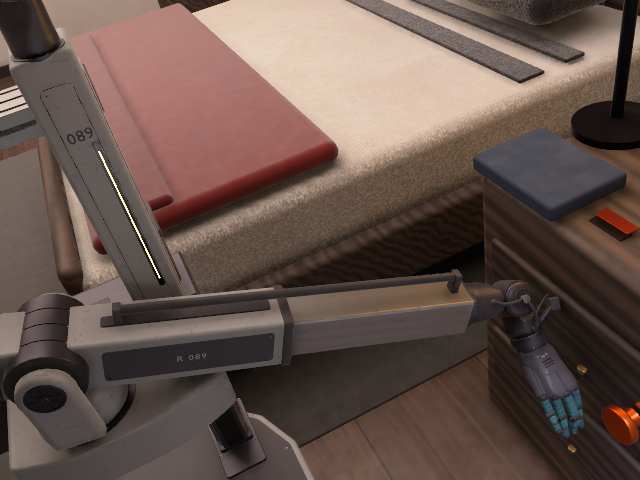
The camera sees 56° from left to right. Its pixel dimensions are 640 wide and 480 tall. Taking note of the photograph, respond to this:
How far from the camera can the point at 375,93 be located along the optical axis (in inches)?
80.86

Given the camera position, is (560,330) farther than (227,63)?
No

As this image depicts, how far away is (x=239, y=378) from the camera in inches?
77.49

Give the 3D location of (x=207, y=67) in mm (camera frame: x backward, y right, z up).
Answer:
(-2322, -430, 659)

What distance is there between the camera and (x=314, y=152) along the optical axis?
169.8 centimetres

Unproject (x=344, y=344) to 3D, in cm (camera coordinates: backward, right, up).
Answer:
(-101.2, 4.1, -17.4)

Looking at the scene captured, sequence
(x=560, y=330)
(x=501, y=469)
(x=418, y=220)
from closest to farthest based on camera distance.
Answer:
(x=560, y=330)
(x=501, y=469)
(x=418, y=220)

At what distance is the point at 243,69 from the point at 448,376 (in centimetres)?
130.1

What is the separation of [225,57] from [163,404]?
171.6cm

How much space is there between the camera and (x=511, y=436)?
164.2 centimetres

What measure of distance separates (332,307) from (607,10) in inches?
73.07

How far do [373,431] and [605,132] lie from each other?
1003 millimetres

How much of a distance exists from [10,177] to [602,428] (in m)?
3.247

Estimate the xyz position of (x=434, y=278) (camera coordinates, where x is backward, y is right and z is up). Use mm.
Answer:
(-1023, 193, -65)

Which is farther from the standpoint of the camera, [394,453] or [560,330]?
[394,453]

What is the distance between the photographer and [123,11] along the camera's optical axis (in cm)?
493.8

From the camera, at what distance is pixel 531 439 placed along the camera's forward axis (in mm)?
1585

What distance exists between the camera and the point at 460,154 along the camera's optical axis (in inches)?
73.33

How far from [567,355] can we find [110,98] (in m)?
1.758

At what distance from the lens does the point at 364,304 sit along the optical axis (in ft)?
3.294

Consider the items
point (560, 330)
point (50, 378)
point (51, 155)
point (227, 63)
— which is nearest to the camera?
point (50, 378)

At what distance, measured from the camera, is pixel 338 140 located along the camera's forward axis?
6.096ft

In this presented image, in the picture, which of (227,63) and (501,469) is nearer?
(501,469)
